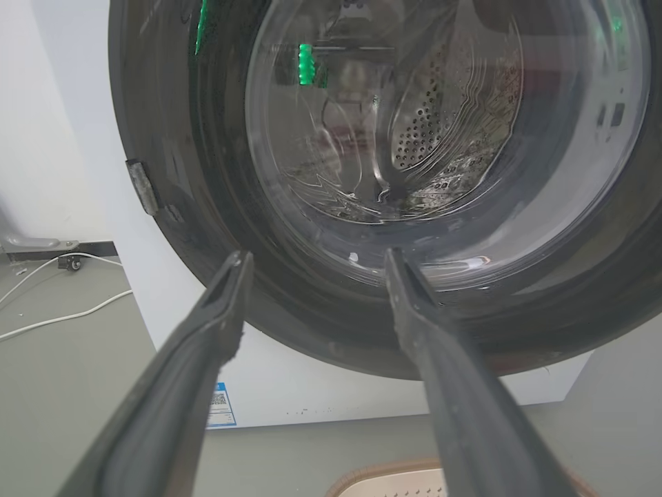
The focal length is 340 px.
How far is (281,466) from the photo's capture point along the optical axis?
52.0cm

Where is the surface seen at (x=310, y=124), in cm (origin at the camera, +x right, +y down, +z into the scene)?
(-2.1, -12.5, 34.0)

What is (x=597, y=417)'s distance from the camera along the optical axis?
0.576 meters

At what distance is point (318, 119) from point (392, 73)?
0.083 metres

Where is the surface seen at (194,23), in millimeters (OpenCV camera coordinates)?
(-98, -161, 233)

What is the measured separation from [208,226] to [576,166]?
1.239ft

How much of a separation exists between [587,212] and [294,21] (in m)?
0.335

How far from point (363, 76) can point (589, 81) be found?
21.4cm

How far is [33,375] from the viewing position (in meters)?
0.674

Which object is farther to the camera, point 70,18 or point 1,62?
point 1,62

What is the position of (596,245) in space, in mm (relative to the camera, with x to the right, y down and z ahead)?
(269, -3, 342)

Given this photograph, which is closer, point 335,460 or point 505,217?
point 505,217

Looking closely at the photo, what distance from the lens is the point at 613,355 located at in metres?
0.682

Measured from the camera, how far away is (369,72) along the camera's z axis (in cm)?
31.9

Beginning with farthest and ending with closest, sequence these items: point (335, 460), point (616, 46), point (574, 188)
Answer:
1. point (335, 460)
2. point (574, 188)
3. point (616, 46)

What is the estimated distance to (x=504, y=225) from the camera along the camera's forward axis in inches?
15.27

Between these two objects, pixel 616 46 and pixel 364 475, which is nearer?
pixel 616 46

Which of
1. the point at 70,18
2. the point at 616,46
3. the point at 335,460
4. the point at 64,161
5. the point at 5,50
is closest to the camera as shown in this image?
the point at 70,18

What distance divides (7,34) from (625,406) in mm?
1480

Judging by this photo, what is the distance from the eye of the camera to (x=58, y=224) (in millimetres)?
980

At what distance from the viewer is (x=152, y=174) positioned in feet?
0.902

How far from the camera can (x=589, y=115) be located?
32.8cm

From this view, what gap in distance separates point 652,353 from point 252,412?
79.1 cm
